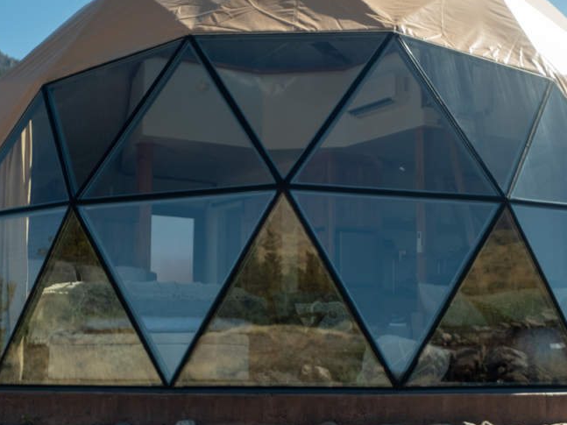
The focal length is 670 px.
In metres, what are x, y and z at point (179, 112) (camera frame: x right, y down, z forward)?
(-1.24, -1.19, 8.04)

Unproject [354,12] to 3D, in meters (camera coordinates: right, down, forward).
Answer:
(0.88, -2.48, 8.25)

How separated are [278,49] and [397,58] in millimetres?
1433

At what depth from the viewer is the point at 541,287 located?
7.59 meters

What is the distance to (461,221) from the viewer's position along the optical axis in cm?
749

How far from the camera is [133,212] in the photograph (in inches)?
308

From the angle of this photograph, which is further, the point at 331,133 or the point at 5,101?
the point at 5,101

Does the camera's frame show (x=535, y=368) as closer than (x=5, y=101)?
Yes

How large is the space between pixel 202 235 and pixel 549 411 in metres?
4.24

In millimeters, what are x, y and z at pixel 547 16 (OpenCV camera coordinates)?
(4146, -3085, 10300)

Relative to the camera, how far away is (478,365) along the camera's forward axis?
24.1 feet

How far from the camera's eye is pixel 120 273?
7.73 m

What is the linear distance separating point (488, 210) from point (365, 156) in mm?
1529

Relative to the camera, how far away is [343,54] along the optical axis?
26.1 feet

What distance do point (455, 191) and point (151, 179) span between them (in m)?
3.49

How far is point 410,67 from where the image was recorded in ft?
26.1

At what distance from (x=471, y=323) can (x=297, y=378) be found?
6.51 feet

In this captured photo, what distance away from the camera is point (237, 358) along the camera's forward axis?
7288 mm

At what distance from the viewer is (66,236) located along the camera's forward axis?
807 cm

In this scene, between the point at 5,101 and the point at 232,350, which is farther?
the point at 5,101

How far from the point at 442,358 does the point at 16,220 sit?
5.51 metres
